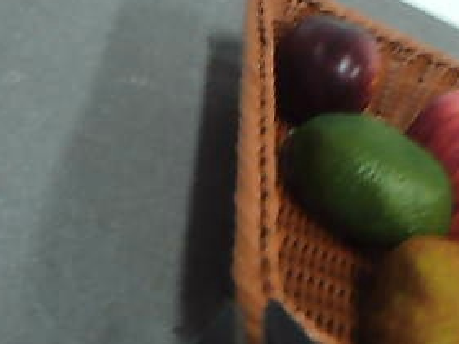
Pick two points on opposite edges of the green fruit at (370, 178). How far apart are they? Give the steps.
Real size ≈ 5.7 cm
Edge pixels: (333, 232), (403, 134)
Apparent size = √((403 − 333)² + (232 − 134)²) = 120 px
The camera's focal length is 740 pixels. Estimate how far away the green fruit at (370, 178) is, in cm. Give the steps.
Distance from the camera = focal length × real size ÷ apparent size = 740 × 5.7 ÷ 120 = 35.1 cm
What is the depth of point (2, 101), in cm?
33.2
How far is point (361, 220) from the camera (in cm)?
33.1
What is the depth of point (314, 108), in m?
0.40
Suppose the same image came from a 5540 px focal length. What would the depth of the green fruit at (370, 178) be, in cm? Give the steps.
Distance from the camera = focal length × real size ÷ apparent size = 5540 × 5.7 ÷ 120 = 263.1 cm
